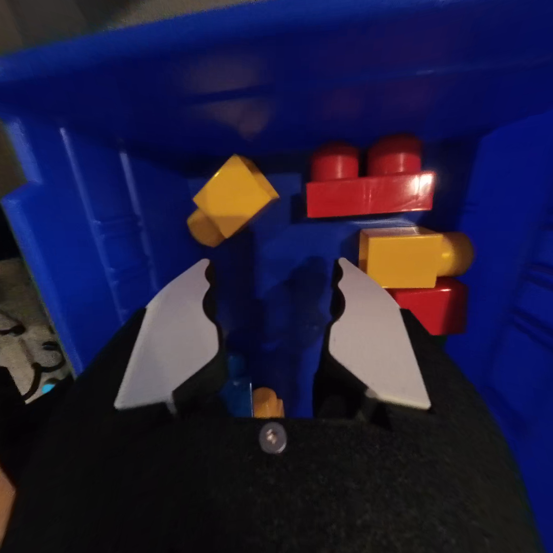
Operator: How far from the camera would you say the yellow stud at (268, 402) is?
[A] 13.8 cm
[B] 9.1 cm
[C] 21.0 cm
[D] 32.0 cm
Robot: [C]
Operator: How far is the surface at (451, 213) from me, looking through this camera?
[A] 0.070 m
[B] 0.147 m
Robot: [B]
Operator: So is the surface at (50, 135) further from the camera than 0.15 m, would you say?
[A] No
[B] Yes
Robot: [A]
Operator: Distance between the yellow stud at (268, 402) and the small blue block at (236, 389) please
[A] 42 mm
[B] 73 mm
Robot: [A]
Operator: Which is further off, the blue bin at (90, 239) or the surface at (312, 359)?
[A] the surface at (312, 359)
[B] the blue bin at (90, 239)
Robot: [A]
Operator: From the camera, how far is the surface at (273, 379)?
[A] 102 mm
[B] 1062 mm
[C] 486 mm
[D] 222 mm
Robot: [D]
